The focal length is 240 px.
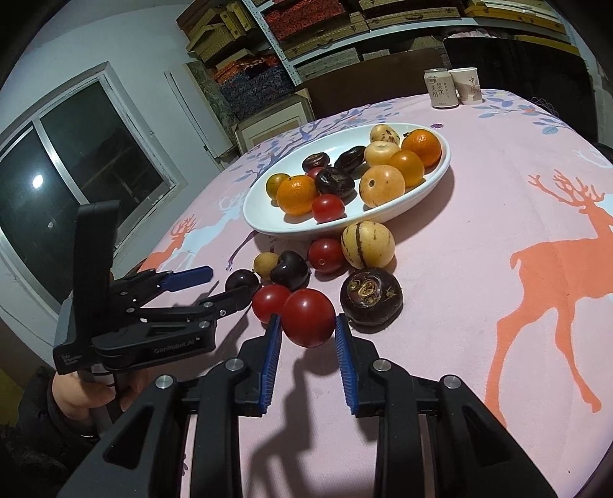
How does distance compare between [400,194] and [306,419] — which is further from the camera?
[400,194]

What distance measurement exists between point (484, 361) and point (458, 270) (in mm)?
67

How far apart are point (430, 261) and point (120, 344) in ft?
0.69

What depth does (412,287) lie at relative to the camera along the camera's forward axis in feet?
0.49

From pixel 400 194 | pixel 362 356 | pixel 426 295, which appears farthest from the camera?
pixel 400 194

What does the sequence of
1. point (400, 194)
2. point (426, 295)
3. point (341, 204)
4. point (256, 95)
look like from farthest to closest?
1. point (256, 95)
2. point (341, 204)
3. point (400, 194)
4. point (426, 295)

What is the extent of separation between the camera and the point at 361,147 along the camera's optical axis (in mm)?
254

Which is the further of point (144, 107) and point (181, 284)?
point (144, 107)

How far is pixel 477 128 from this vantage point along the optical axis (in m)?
0.26

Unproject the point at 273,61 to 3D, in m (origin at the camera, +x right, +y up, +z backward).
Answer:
(-0.248, 1.413, -1.206)

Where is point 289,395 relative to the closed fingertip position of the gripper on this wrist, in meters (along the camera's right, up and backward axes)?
(-0.013, -0.049, -0.004)

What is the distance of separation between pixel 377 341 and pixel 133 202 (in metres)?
1.61

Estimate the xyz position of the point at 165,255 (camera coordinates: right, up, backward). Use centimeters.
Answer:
(-27.6, 1.2, -39.5)

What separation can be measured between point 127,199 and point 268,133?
103.7 centimetres

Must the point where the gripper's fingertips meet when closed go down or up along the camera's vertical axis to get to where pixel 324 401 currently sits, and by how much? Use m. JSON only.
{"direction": "down", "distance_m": 0.046}

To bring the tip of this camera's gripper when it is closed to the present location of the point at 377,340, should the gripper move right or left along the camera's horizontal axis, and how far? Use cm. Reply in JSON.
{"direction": "right", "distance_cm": 4.2}

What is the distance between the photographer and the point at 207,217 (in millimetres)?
420

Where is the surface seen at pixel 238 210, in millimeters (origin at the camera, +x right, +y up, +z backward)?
(-118, 86, -382)

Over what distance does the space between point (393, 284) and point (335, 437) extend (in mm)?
98

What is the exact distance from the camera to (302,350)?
0.507ft

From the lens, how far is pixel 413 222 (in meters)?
0.19

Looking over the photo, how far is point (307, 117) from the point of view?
125.3 centimetres

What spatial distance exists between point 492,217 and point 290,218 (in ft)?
0.68

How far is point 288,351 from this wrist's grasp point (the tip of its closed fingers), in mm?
43

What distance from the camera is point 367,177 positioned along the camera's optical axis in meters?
0.20

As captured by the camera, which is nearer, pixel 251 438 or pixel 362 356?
pixel 362 356

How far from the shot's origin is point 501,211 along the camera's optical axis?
0.15 metres
